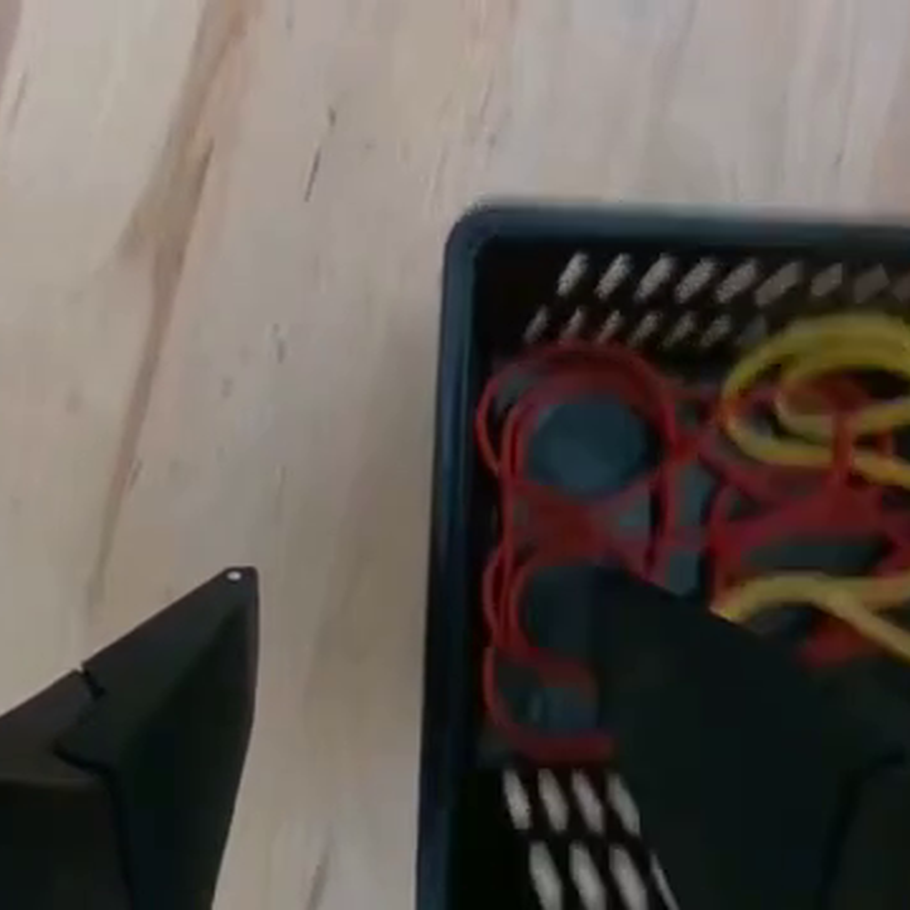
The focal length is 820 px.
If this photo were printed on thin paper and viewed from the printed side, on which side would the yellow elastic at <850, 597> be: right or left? Right
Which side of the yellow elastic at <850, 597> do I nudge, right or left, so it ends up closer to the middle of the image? Right
